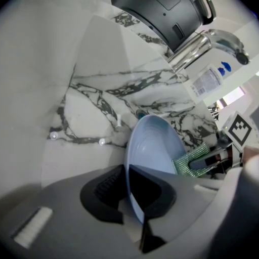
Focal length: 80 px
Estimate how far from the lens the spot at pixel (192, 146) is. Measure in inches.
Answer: 9.7 in.
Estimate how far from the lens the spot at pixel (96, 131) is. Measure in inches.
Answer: 4.5 in.
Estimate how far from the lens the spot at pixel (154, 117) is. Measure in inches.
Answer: 6.6 in.
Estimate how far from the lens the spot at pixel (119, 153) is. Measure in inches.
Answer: 4.8 in.
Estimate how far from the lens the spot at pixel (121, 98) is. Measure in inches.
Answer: 7.4 in.
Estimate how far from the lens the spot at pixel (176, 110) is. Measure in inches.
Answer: 10.3 in.
